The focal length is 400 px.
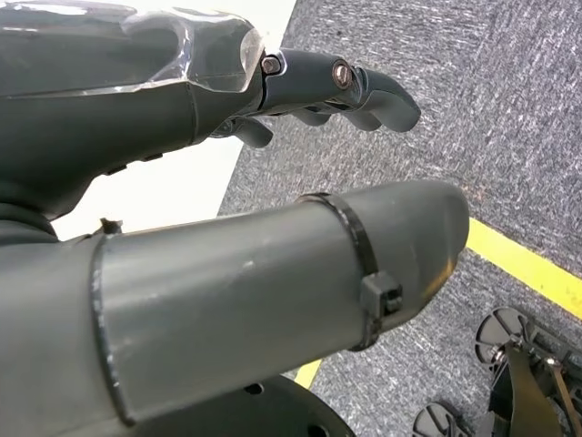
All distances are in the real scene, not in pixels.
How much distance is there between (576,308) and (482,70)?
38.8 cm

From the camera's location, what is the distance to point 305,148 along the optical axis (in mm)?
944

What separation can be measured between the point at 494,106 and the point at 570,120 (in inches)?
4.56

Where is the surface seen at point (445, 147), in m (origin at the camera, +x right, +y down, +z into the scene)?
(0.266, -0.123, 0.662)

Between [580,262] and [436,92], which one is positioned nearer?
[580,262]

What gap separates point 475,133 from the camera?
621mm

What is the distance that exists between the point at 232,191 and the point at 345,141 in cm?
44.7

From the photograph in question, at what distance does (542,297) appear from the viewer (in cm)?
51.7

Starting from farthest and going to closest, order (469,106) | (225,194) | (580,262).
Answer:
1. (225,194)
2. (469,106)
3. (580,262)

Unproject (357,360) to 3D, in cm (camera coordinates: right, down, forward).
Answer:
(13.4, 28.2, 77.2)

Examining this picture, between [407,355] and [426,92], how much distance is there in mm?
474

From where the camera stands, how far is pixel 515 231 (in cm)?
55.7

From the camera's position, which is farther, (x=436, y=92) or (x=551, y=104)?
(x=436, y=92)

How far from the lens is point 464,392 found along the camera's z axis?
0.598 metres

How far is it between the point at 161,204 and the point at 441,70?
79.0 cm

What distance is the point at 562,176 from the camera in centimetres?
51.4

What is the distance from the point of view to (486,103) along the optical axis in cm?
61.1

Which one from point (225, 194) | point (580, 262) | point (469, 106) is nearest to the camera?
point (580, 262)

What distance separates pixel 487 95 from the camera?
611 millimetres

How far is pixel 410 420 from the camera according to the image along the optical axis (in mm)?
668

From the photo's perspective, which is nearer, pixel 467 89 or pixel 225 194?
pixel 467 89

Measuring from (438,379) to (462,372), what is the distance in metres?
0.046

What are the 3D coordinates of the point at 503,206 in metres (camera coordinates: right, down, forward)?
(0.322, -0.019, 0.575)
